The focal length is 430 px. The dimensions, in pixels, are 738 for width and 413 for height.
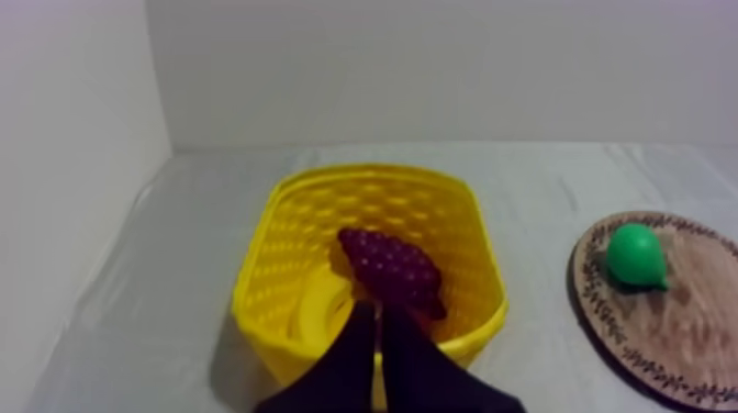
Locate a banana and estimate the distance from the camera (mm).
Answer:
(317, 310), 369 mm

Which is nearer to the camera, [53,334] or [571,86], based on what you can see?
[53,334]

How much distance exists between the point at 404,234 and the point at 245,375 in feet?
0.694

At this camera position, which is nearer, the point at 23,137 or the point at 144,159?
the point at 23,137

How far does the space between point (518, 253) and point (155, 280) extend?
1.407 ft

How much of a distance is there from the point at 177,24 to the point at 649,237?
28.81 inches

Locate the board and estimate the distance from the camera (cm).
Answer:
(681, 331), 33.6 cm

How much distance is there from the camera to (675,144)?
66.7 centimetres

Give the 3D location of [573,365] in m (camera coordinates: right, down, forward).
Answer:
(0.186, 0.140, 0.335)

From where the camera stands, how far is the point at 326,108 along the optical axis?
0.681 metres

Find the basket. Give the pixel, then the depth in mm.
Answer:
(276, 275), 366 mm

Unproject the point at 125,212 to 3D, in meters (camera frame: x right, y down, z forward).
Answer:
(-0.360, 0.003, 0.557)

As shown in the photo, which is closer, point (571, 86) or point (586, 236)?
point (586, 236)

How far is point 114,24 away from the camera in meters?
0.496

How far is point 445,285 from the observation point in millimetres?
392

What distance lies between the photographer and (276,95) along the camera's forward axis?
669 millimetres

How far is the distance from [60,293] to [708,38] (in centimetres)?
109.3

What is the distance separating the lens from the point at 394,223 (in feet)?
1.440

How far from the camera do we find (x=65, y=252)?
1.347ft

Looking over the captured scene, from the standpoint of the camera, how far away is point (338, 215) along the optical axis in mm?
440
